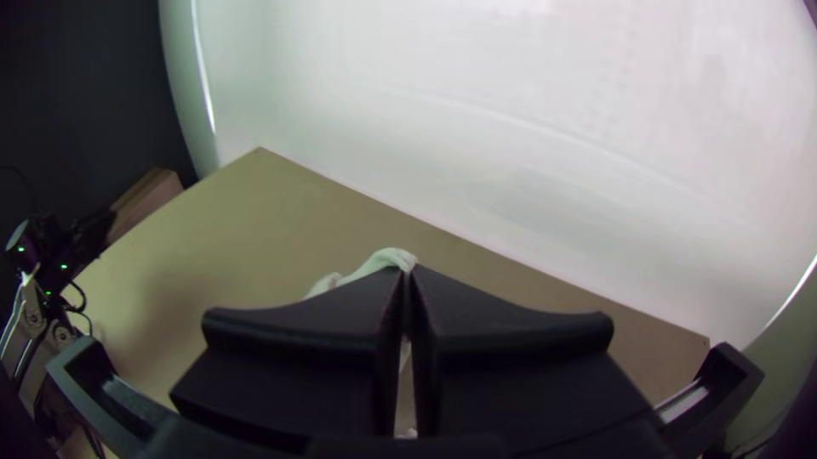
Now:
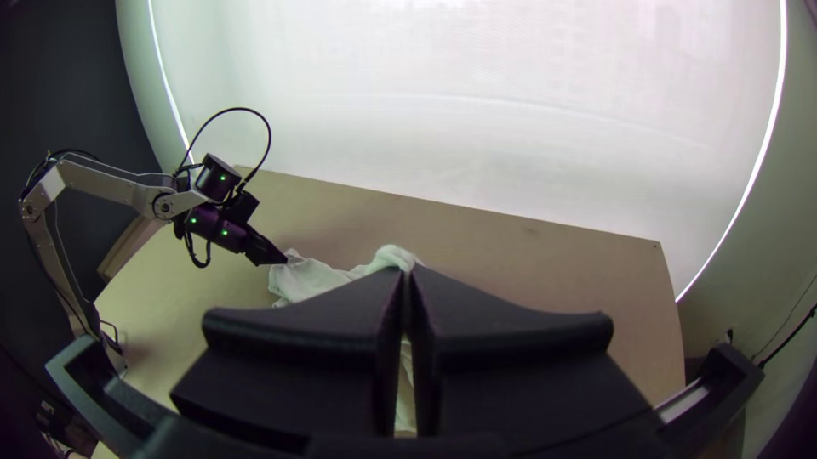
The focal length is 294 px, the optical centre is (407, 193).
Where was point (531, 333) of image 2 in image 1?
on the gripper
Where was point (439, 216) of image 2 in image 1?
[503, 275]
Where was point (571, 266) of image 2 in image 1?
[632, 361]
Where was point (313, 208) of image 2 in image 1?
[346, 231]
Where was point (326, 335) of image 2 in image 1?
on the gripper
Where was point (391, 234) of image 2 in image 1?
hidden
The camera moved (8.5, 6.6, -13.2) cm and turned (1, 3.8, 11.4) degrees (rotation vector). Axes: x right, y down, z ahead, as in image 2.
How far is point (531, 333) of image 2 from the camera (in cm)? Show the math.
Same point in image 1: it moves with the camera, so can't triangulate
Depth ≈ 3.7 cm
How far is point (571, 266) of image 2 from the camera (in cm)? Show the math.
Same point in image 1: (632, 361)
Lens distortion: too large to triangulate
Depth ≈ 44.7 cm
